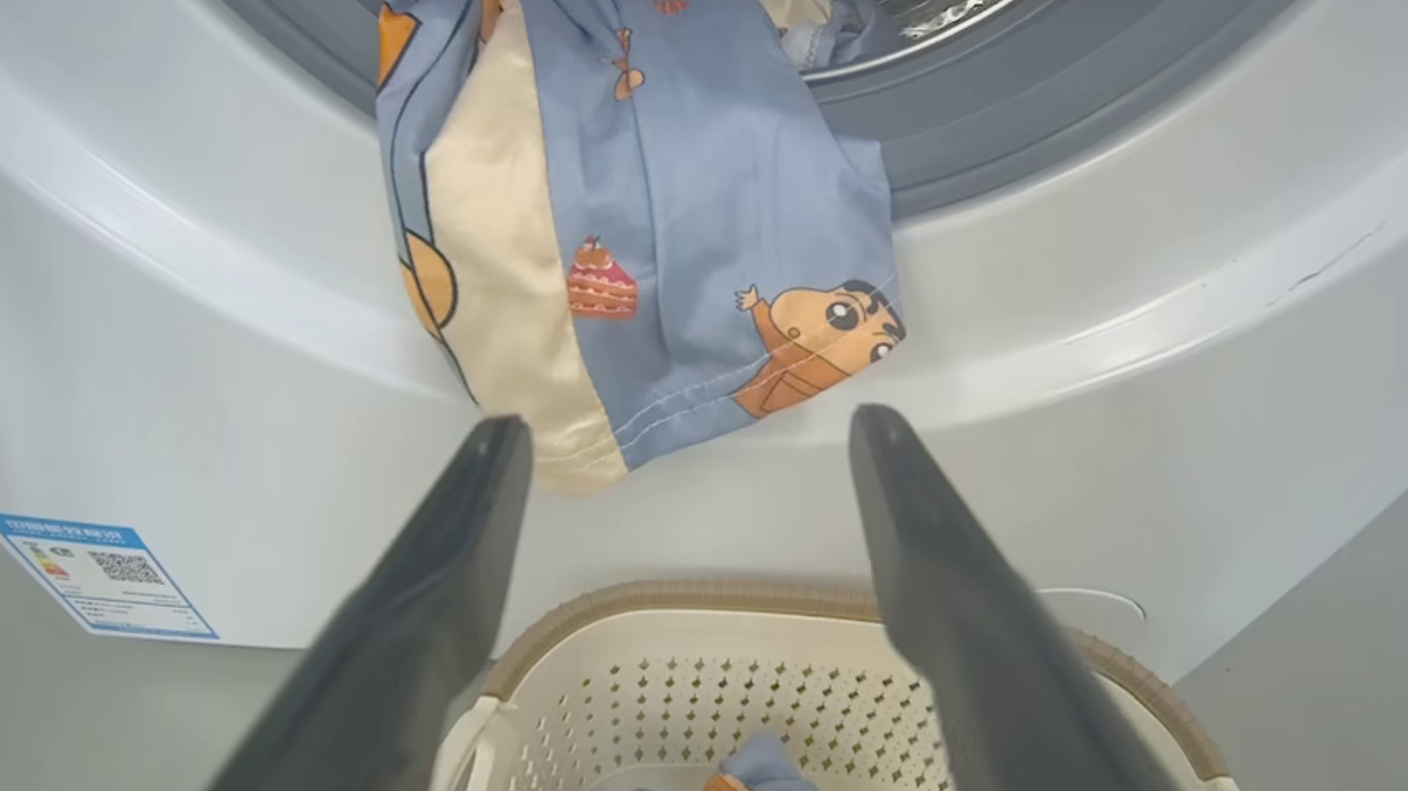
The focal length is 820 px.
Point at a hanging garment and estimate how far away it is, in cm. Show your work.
Pixel: (685, 429)
Endpoints: (394, 237), (883, 163)
Span in pixels = √((883 - 394)² + (237 - 163)²) = 495 px
Actual span ≈ 13.0 cm
Distance = focal length × actual span / span in pixels = 820 × 13.0 / 495 = 21.5 cm
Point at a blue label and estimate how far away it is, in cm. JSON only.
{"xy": [99, 575], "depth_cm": 35.3}
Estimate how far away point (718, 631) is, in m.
0.342
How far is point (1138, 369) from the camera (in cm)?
25.7
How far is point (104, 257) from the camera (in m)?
0.228
